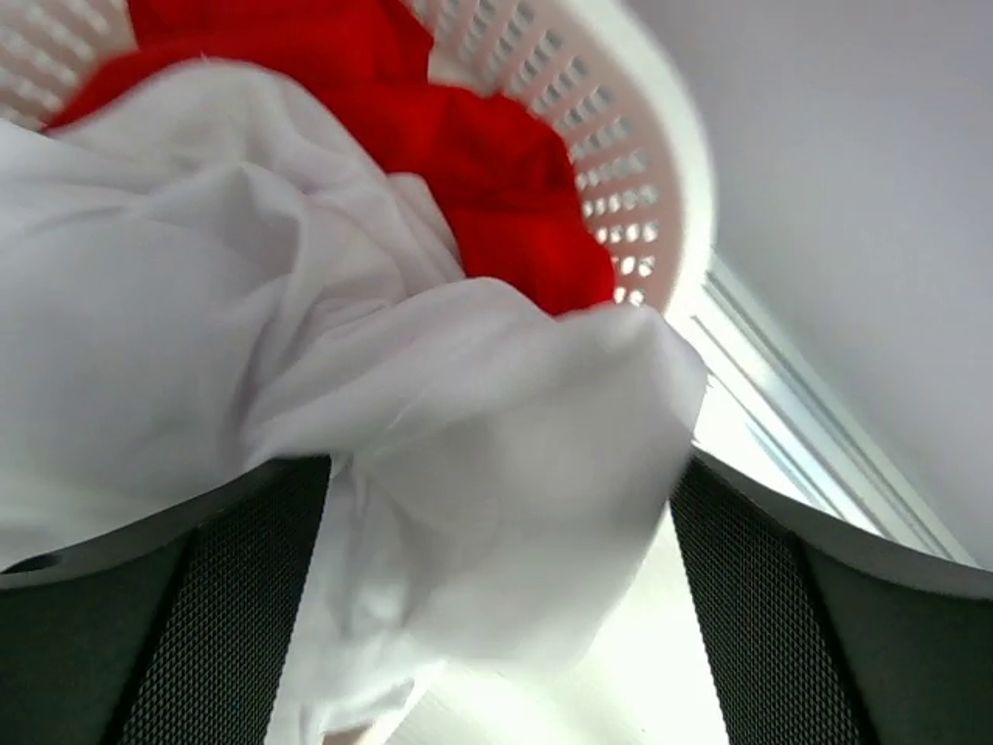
> Is it necessary for the basket @ <577, 61> to move right to become aligned with the motionless gripper?
no
> Is the dark red garment @ <494, 166> past the 0.2 m mark from the gripper's fingertips when measured in a straight line?
no
